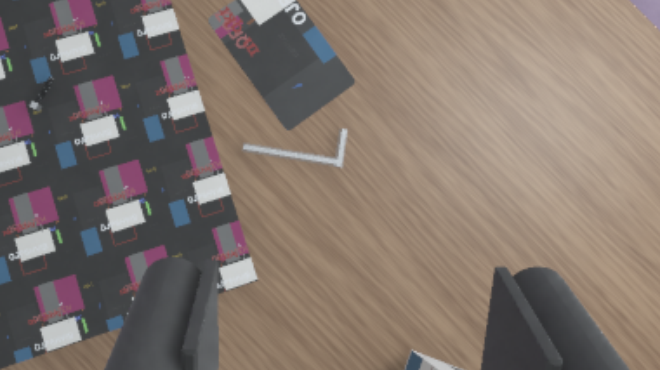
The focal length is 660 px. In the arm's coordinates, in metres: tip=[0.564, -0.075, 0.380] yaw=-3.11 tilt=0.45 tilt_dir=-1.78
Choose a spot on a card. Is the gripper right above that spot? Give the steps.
Card: pixel (282, 51)
Where the gripper would land: (245, 231)
Gap right in the image ≈ 0.020 m
Gap up in the image ≈ 0.111 m
Image right, in the arm's axes = (cos(yaw), sin(yaw)) = (cos(-3.11), sin(-3.11)) = (-1.000, -0.032)
Image up, in the arm's axes = (-sin(yaw), cos(yaw)) = (0.032, -1.000)
Move = gap right × image right + gap up × image up = 0.020 × (-1.000, -0.032) + 0.111 × (0.032, -1.000) = (-0.016, -0.112) m
Target = tip + move = (0.564, -0.075) + (-0.016, -0.112) = (0.548, -0.187) m
Length of the move = √((-0.016)² + (-0.112)²) = 0.113 m
Lined up (within 0.02 m)? 0.113 ≥ 0.02, so no
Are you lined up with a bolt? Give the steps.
Bolt: pixel (40, 96)
Where the gripper would land: (245, 231)
Gap right in the image ≈ -0.119 m
Gap up in the image ≈ 0.074 m
Image right, in the arm's axes = (cos(yaw), sin(yaw)) = (cos(-3.11), sin(-3.11)) = (-1.000, -0.032)
Image up, in the arm's axes = (-sin(yaw), cos(yaw)) = (0.032, -1.000)
Move = gap right × image right + gap up × image up = -0.119 × (-1.000, -0.032) + 0.074 × (0.032, -1.000) = (0.121, -0.070) m
Target = tip + move = (0.564, -0.075) + (0.121, -0.070) = (0.685, -0.145) m
Length of the move = √(0.121² + (-0.070)²) = 0.140 m
Lined up (within 0.02 m)? 0.140 ≥ 0.02, so no
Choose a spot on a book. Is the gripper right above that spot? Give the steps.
Book: pixel (68, 165)
Where the gripper would land: (245, 231)
Gap right in the image ≈ -0.103 m
Gap up in the image ≈ 0.035 m
Image right, in the arm's axes = (cos(yaw), sin(yaw)) = (cos(-3.11), sin(-3.11)) = (-1.000, -0.032)
Image up, in the arm's axes = (-sin(yaw), cos(yaw)) = (0.032, -1.000)
Move = gap right × image right + gap up × image up = -0.103 × (-1.000, -0.032) + 0.035 × (0.032, -1.000) = (0.104, -0.032) m
Target = tip + move = (0.564, -0.075) + (0.104, -0.032) = (0.668, -0.107) m
Length of the move = √(0.104² + (-0.032)²) = 0.109 m
Lined up (within 0.02 m)? 0.109 ≥ 0.02, so no
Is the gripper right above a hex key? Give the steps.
Hex key: pixel (304, 155)
Where the gripper would land: (245, 231)
Gap right in the image ≈ 0.034 m
Gap up in the image ≈ 0.046 m
Image right, in the arm's axes = (cos(yaw), sin(yaw)) = (cos(-3.11), sin(-3.11)) = (-1.000, -0.032)
Image up, in the arm's axes = (-sin(yaw), cos(yaw)) = (0.032, -1.000)
Move = gap right × image right + gap up × image up = 0.034 × (-1.000, -0.032) + 0.046 × (0.032, -1.000) = (-0.033, -0.047) m
Target = tip + move = (0.564, -0.075) + (-0.033, -0.047) = (0.531, -0.122) m
Length of the move = √((-0.033)² + (-0.047)²) = 0.057 m
Lined up (within 0.02 m)? 0.057 ≥ 0.02, so no
